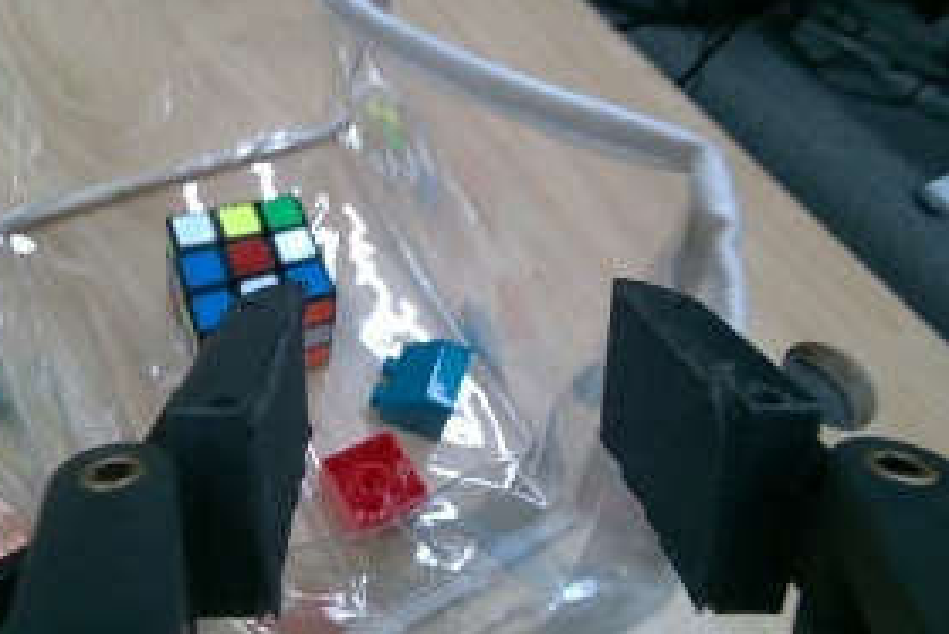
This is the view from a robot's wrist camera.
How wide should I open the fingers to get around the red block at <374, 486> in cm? Looks like 3.1 centimeters.
